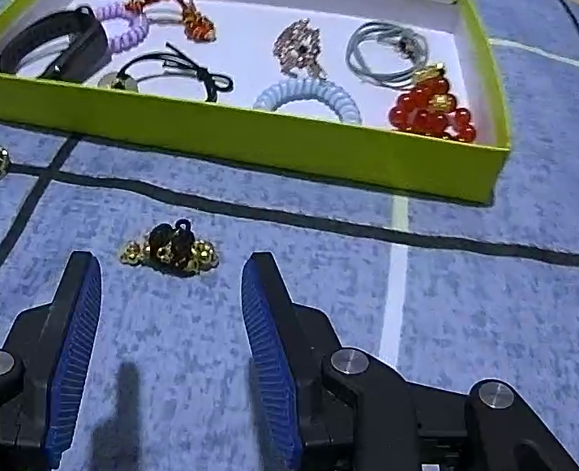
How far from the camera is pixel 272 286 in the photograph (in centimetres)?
10.9

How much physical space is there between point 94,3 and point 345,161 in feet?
0.741

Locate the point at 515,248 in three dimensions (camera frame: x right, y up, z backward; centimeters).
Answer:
(9.8, -0.9, -20.0)

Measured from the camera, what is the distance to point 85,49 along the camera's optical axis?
0.235 m

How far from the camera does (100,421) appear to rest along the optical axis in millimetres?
146

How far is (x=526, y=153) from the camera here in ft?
0.772

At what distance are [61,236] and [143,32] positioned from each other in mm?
148

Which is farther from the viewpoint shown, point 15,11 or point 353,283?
point 15,11

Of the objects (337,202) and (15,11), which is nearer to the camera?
(337,202)

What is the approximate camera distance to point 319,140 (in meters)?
0.201

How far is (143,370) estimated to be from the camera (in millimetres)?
158

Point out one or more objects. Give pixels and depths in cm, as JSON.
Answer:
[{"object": "green tray", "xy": [219, 145], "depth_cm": 21.1}]

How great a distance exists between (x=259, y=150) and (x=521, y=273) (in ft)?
0.408

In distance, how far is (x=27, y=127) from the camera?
22.2 centimetres

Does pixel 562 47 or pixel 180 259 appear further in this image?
pixel 562 47

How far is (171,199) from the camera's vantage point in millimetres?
202

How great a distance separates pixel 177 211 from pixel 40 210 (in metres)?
0.059

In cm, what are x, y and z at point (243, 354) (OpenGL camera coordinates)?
(-1.4, -4.0, -16.6)
